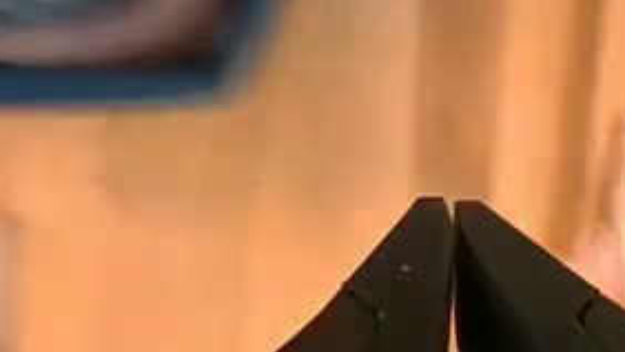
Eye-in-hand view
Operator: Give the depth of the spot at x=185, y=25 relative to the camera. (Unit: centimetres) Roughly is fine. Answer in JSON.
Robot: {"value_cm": 23}
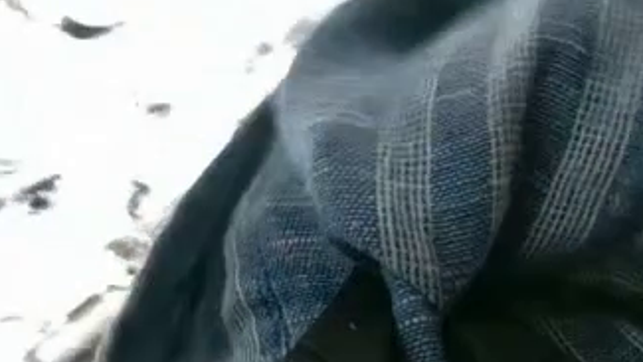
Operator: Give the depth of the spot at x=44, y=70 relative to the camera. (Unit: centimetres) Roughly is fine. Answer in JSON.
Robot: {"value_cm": 278}
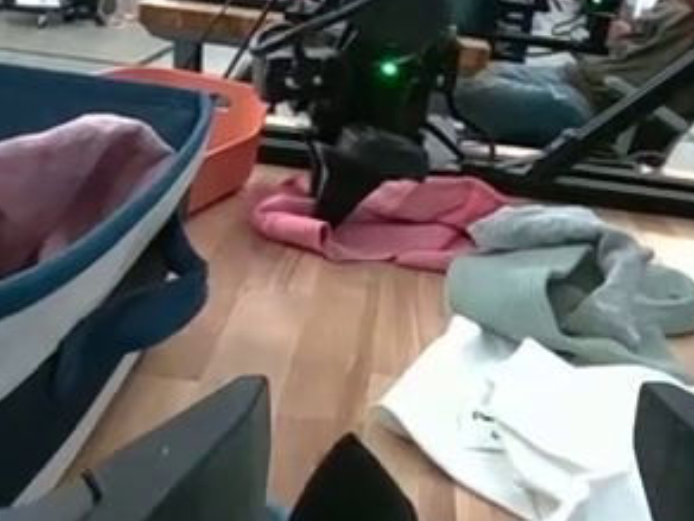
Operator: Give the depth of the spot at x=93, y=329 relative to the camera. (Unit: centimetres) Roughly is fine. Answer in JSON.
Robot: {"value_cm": 28}
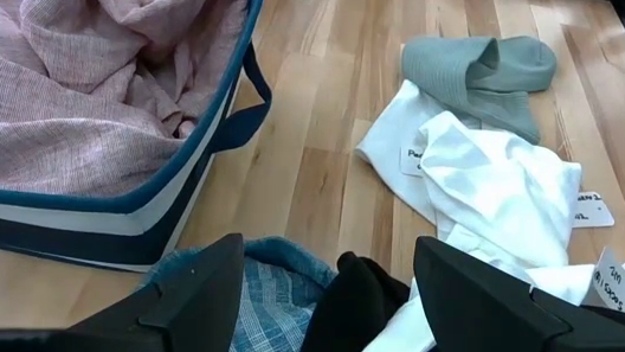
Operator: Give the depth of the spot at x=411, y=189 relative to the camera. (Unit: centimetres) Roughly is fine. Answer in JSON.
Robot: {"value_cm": 36}
